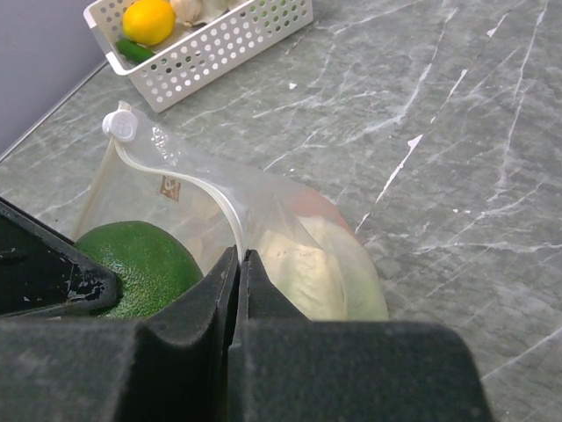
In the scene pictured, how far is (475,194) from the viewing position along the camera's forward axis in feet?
1.258

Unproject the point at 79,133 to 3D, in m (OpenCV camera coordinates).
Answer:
(-0.299, -0.115, 0.543)

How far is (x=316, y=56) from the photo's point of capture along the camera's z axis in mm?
524

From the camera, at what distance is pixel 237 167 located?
17.77 inches

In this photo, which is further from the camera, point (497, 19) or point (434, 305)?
point (497, 19)

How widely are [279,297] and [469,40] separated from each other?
1.679 feet

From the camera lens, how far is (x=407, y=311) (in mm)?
341

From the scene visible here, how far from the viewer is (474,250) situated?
0.357 metres

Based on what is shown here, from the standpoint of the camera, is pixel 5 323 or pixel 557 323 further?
pixel 557 323

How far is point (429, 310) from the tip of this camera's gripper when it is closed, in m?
0.248

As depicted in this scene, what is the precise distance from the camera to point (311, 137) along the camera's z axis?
0.457 metres

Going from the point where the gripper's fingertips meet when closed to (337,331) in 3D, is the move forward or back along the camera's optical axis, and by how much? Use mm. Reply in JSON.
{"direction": "back", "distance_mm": 115}

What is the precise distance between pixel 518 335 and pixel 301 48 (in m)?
0.428

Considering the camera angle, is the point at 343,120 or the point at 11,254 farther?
the point at 343,120

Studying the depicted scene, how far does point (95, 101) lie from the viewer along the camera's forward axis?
22.61 inches

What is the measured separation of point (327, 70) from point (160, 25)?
27.2cm

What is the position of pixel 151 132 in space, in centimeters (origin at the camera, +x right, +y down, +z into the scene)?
(-6.8, -4.1, 19.5)

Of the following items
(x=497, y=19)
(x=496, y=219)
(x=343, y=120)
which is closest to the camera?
(x=496, y=219)

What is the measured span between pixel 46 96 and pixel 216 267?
0.662m

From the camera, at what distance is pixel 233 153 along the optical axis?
0.467m

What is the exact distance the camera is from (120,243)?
0.528ft

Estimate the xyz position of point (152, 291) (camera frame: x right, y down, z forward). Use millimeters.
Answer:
(-52, 32, 149)

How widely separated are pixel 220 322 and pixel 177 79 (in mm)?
482

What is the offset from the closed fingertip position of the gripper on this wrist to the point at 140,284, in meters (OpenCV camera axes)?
(-0.041, 0.012, 0.001)

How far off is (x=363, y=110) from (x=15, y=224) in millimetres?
407

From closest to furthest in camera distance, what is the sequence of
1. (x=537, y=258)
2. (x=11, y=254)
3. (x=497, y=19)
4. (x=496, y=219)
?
(x=11, y=254)
(x=537, y=258)
(x=496, y=219)
(x=497, y=19)

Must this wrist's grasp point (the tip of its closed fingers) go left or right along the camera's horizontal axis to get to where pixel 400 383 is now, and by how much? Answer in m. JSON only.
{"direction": "right", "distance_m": 0.025}
